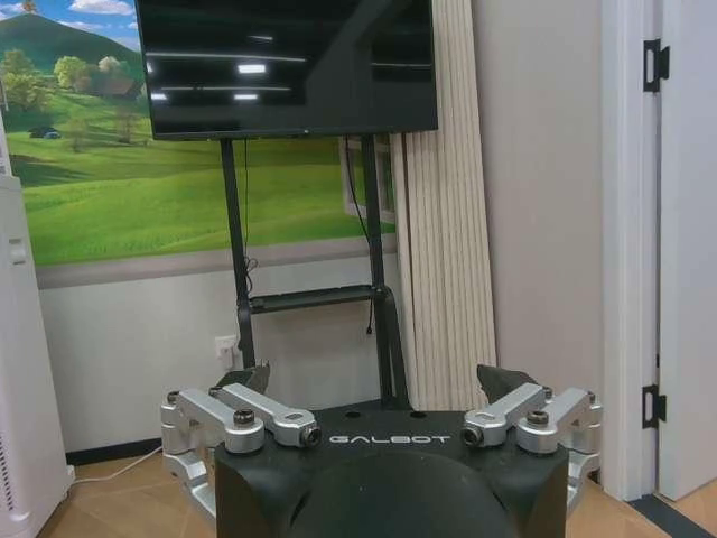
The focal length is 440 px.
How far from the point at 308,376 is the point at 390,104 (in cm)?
109.9

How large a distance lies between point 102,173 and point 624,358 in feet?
5.873

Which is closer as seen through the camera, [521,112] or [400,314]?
[521,112]

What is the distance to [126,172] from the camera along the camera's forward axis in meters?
1.578

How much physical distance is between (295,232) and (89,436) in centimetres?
111.4

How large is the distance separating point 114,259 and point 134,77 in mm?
657

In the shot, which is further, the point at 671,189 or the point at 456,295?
the point at 456,295

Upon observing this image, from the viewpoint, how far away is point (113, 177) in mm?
1571

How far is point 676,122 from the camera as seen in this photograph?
1.122m

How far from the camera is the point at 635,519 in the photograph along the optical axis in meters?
1.184

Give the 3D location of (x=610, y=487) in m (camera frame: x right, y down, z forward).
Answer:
(0.753, 0.629, 1.272)

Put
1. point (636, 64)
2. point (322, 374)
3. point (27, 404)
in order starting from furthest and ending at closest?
point (322, 374) → point (27, 404) → point (636, 64)

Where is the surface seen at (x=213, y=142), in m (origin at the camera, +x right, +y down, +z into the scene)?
(-0.520, -0.483, 1.619)

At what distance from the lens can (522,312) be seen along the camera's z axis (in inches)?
64.02

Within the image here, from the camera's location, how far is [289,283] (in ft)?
5.745

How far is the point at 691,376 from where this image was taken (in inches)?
47.95

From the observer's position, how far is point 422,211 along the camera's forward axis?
1.679 metres

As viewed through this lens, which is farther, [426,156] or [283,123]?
[426,156]

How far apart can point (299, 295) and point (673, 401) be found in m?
1.210

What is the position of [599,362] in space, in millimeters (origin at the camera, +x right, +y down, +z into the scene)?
(726, 264, 1280)

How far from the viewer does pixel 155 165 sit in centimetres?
159.5

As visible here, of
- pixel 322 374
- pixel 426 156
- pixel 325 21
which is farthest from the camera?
pixel 322 374

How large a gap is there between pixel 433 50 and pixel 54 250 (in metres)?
1.522
